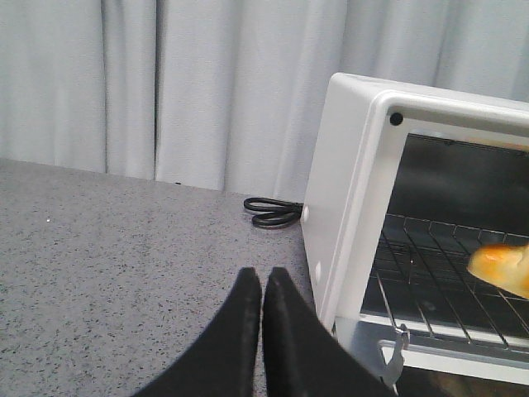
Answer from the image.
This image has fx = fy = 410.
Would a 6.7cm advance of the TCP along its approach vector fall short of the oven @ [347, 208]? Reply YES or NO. YES
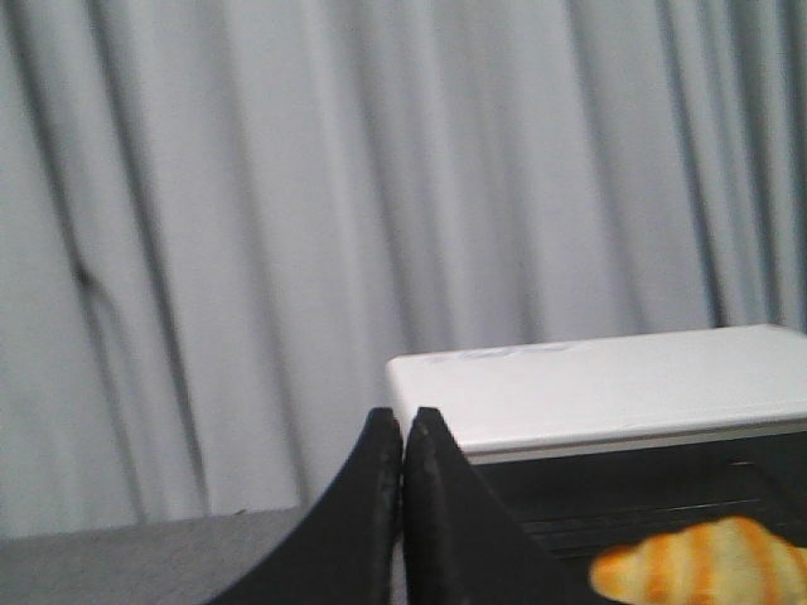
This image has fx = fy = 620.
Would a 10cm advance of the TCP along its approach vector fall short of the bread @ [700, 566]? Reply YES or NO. YES
